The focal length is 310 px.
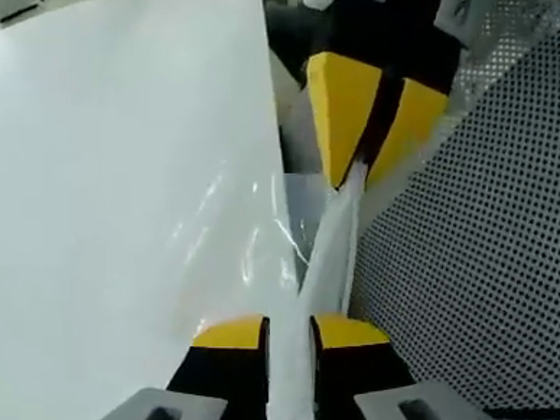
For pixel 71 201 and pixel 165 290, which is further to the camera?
pixel 71 201

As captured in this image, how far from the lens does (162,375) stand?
0.19 metres

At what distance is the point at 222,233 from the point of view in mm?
252

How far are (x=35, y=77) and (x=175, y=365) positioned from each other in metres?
0.49

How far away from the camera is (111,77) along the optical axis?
0.35 meters

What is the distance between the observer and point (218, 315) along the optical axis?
219mm

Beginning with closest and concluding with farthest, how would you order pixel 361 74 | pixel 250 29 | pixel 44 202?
pixel 361 74 < pixel 44 202 < pixel 250 29

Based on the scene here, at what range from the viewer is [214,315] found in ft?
0.72

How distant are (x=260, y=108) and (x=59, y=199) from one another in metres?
0.24

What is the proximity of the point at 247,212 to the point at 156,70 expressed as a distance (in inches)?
9.86

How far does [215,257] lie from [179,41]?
340 mm

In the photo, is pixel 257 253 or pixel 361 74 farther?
pixel 257 253

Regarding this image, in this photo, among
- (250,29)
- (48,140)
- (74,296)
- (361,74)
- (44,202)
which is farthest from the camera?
(250,29)

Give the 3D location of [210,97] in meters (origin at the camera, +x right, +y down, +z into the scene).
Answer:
(-0.082, -0.129, 0.330)

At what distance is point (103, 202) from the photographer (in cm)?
25.8

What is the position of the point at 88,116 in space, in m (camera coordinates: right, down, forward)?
(-0.237, -0.109, 0.311)

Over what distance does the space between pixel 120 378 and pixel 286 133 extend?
27.5cm

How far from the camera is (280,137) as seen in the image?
308 millimetres

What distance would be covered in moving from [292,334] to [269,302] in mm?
30

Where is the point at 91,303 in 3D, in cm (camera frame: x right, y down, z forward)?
(-15.6, 8.3, 21.2)

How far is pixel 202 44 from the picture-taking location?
1.271 ft

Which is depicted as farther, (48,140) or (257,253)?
(48,140)

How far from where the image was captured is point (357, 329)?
0.307 feet
